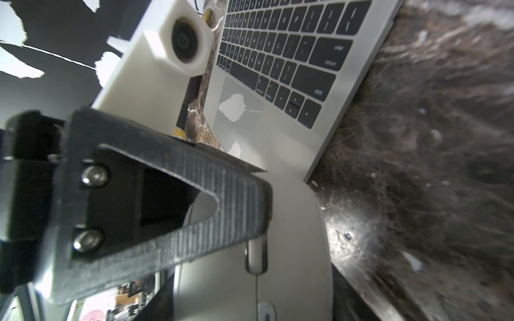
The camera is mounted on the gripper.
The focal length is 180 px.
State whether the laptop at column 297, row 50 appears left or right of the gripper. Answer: right
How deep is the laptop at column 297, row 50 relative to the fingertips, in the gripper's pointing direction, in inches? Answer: 4.2 in
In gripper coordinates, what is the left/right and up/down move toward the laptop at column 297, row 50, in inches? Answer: 1.3 in right / 3.9 in up
